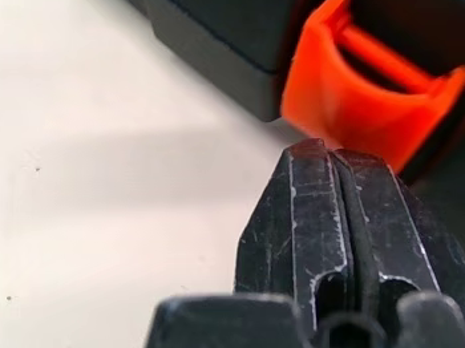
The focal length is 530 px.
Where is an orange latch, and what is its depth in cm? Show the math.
Position in the image: (384, 88)
Edge pixels: (298, 43), (434, 131)
Apparent span = sqrt((434 - 298)**2 + (131 - 43)**2) = 162 px
Real span ~ 2.7 cm
Depth = focal length * real span / apparent span = 530 * 2.7 / 162 = 8.8 cm
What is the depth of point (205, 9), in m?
0.105
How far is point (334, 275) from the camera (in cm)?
6.0
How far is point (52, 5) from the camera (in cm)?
14.5
